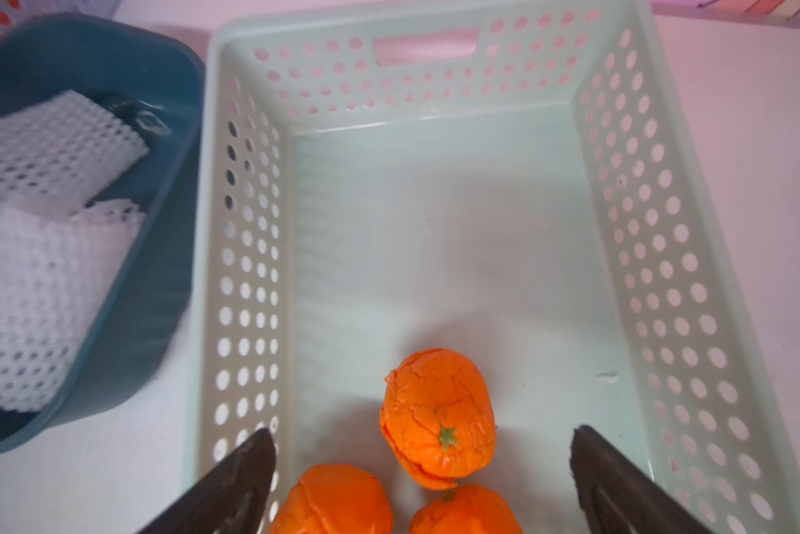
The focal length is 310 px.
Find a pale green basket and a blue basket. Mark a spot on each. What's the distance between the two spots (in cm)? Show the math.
Pale green basket: at (470, 204), depth: about 23.8 cm
Blue basket: at (87, 55), depth: about 23.7 cm
Offset in the image plane: about 31.3 cm
Depth offset = 23.8 - 23.7 = 0.1 cm
Total distance = sqrt(offset in the image plane^2 + depth offset^2) = sqrt(31.3^2 + 0.1^2) = 31.3 cm
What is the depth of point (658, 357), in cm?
18.2
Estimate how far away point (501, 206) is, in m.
0.237
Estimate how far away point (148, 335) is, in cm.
20.4
